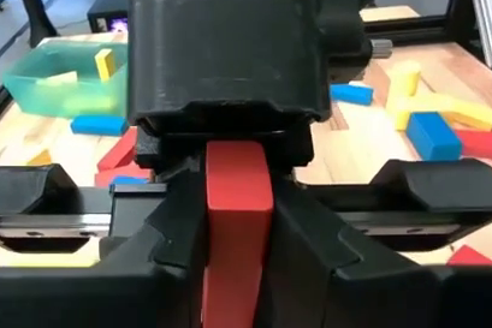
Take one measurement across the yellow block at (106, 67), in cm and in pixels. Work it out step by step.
Actual size ≈ 4.2 cm
Opposite edges: (102, 49), (109, 78)
Size in the image = √((109 - 102)² + (78 - 49)²) = 30 px
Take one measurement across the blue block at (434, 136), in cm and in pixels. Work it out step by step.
Actual size ≈ 4.8 cm
Opposite edges: (408, 136), (456, 136)
Size in the image = 456 - 408 = 48 px
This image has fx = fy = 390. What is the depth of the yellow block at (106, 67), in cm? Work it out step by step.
Distance from the camera = focal length · actual size / size in the image = 390 · 4.2 / 30 = 54.6 cm
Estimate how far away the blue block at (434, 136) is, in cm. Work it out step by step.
Distance from the camera = focal length · actual size / size in the image = 390 · 4.8 / 48 = 39.0 cm
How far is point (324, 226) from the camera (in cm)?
7.3
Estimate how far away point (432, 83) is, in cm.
53.6
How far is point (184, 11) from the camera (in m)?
0.09
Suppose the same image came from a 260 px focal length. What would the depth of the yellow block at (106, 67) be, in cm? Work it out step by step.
Distance from the camera = focal length · actual size / size in the image = 260 · 4.2 / 30 = 36.4 cm
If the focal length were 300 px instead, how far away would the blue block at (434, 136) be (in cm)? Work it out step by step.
Distance from the camera = focal length · actual size / size in the image = 300 · 4.8 / 48 = 30.0 cm
